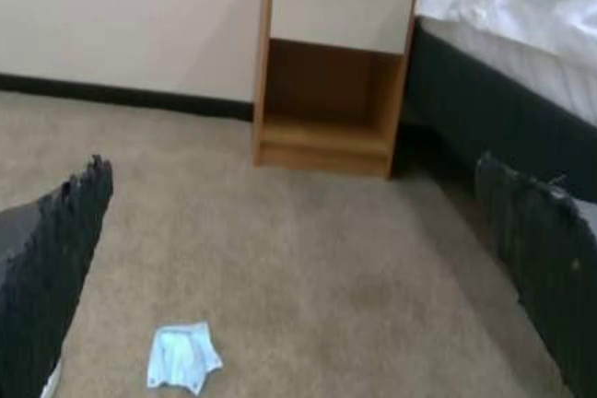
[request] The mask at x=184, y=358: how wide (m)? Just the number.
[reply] 0.11
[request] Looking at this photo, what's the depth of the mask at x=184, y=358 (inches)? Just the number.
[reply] 27
